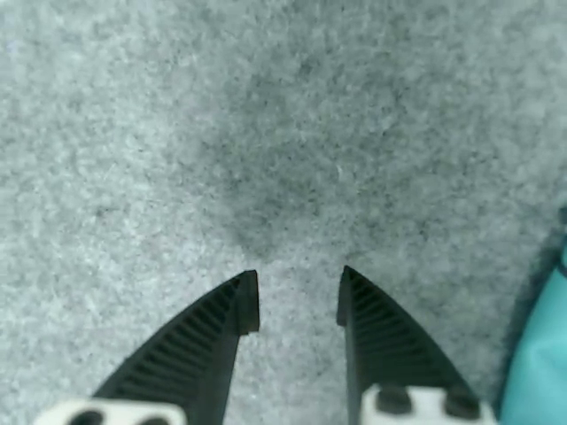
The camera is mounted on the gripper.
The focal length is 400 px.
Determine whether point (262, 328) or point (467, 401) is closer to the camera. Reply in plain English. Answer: That's point (467, 401).
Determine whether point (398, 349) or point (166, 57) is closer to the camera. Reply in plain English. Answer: That's point (398, 349).
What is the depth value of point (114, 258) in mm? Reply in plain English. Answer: Around 135 millimetres.
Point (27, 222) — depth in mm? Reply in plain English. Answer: Roughly 132 millimetres from the viewpoint.
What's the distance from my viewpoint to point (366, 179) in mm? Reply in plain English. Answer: The depth is 128 millimetres.
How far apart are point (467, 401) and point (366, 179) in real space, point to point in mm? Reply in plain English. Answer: Best guess: 70 millimetres.
